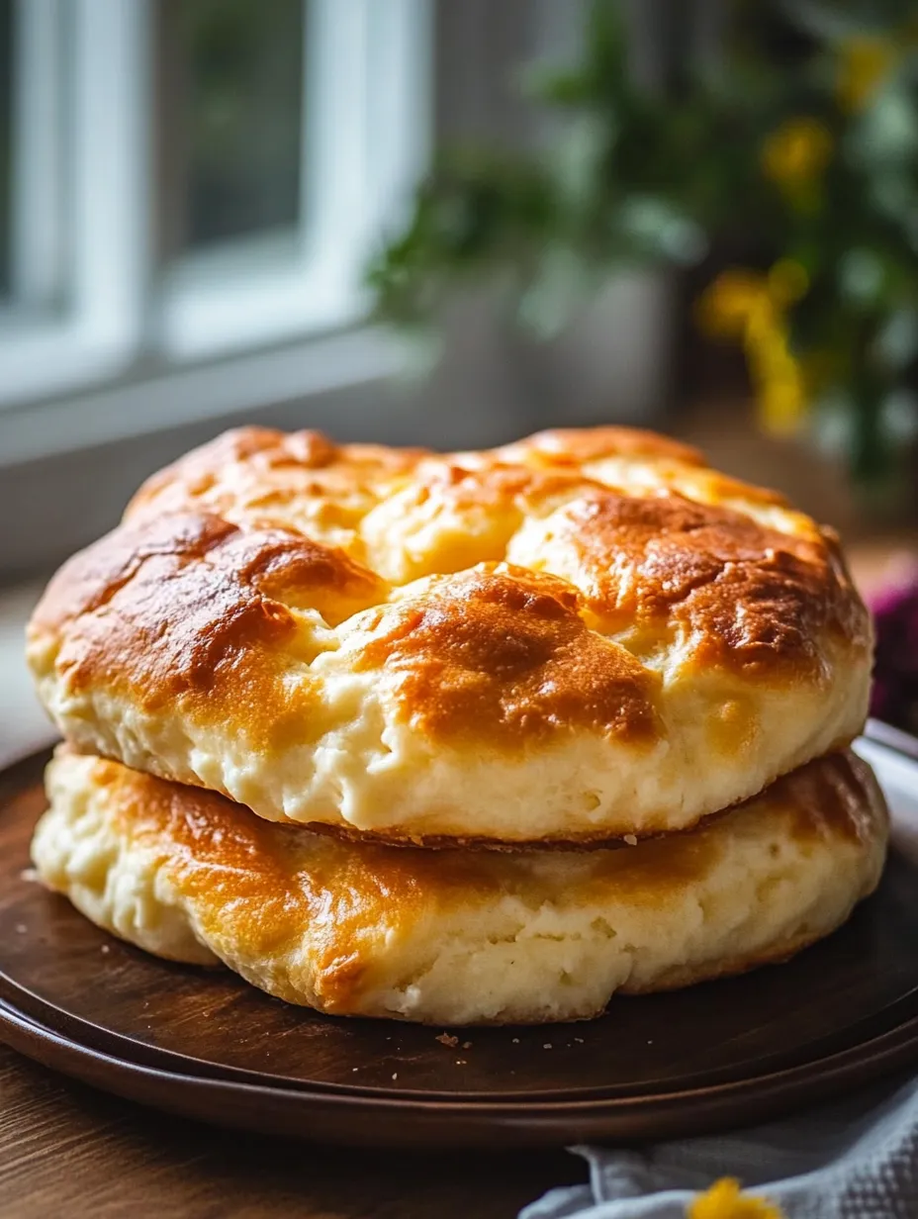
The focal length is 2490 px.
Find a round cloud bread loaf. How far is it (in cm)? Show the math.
Pixel: (459, 896)
Edges: (44, 878), (861, 896)
Size in the image = sqrt((861 - 44)**2 + (896 - 878)**2) = 817 px
True size ~ 15.3 cm
Distance = focal length * true size / size in the image = 2490 * 15.3 / 817 = 46.6 cm
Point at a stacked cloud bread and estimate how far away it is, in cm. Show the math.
Pixel: (461, 726)
Edges: (46, 703), (851, 739)
Size in the image = sqrt((851 - 46)**2 + (739 - 703)**2) = 806 px
True size ~ 15.2 cm
Distance = focal length * true size / size in the image = 2490 * 15.2 / 806 = 47.0 cm
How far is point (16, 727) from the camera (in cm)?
68.1
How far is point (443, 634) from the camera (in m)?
0.456
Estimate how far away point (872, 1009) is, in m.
0.464
